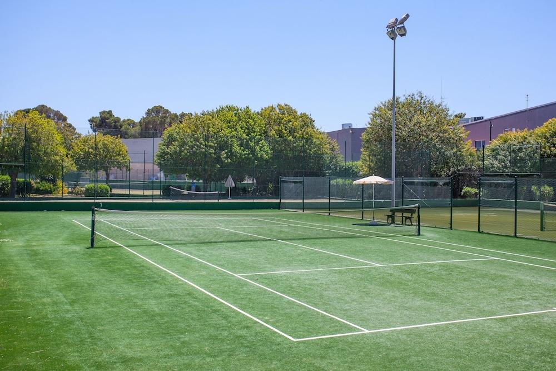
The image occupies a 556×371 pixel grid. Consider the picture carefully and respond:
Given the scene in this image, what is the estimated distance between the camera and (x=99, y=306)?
1004 centimetres

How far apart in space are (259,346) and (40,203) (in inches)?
1162

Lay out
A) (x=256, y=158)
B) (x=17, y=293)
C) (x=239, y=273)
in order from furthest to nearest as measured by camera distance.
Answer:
(x=256, y=158) > (x=239, y=273) > (x=17, y=293)

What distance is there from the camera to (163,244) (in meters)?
18.7

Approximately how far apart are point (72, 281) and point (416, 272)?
8310 mm

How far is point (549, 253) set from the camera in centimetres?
1814

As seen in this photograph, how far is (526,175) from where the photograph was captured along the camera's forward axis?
145 feet

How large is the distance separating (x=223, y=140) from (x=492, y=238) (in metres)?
28.1

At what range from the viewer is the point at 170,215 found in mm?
30359

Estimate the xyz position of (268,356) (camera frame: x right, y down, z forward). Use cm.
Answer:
(-12, 229, 742)

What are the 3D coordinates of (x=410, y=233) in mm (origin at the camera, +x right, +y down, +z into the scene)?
(5684, 2058, 23766)

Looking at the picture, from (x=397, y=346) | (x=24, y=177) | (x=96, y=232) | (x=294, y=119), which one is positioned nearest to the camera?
(x=397, y=346)

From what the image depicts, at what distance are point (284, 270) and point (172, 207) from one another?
76.4ft

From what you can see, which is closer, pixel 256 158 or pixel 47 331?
pixel 47 331

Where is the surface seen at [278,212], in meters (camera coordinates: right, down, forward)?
(0.02, 1.73, 35.16)

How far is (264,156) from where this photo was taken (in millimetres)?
44906

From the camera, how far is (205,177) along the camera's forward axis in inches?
1738

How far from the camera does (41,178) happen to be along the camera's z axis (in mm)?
47906

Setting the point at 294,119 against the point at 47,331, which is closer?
the point at 47,331

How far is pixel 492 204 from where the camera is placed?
43.3m

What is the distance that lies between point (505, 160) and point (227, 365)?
4350 centimetres

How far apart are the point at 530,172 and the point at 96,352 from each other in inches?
1679

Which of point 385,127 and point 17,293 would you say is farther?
point 385,127
